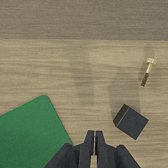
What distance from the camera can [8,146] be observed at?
7.65 inches

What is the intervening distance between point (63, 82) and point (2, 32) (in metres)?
0.967

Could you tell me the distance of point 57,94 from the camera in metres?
0.192

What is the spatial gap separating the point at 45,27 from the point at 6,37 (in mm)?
256

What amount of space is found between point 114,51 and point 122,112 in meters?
0.084

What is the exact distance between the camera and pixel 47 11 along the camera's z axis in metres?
0.934

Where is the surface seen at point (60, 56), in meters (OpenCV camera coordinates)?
(-0.031, -0.037, 0.191)

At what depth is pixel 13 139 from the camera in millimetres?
194

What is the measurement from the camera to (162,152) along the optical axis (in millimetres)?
181

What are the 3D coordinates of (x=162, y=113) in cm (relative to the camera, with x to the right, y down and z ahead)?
(11.1, 4.2, 18.1)

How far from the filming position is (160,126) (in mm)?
181

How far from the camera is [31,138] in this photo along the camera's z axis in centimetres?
19.2

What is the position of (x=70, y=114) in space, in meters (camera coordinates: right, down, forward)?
(-0.018, 0.042, 0.190)

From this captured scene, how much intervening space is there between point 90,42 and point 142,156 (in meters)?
0.174

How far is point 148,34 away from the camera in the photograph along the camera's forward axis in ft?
2.906

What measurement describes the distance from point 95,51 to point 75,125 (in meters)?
0.106

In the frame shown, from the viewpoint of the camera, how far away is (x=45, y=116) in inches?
7.52
